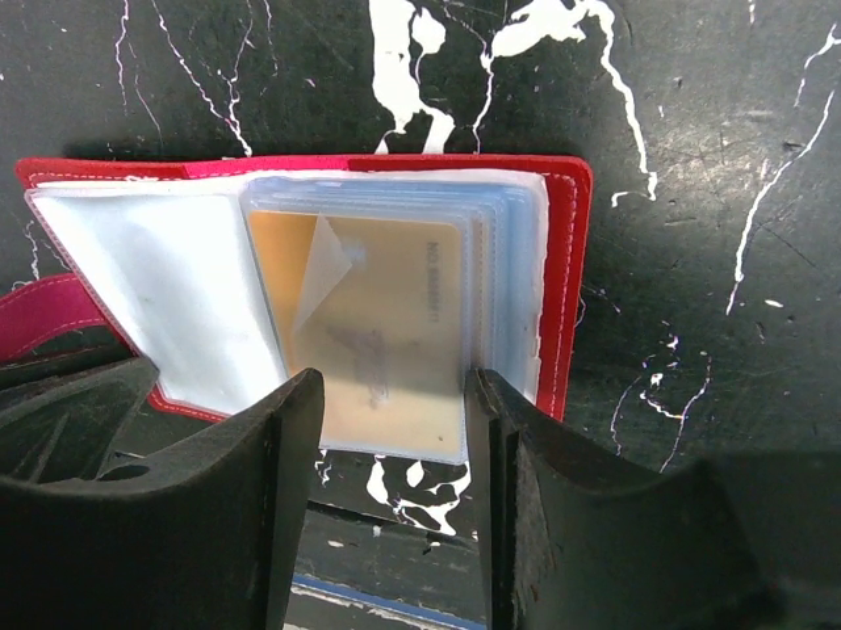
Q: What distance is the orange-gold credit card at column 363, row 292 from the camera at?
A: 5 inches, roughly.
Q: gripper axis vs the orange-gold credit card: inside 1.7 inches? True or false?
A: True
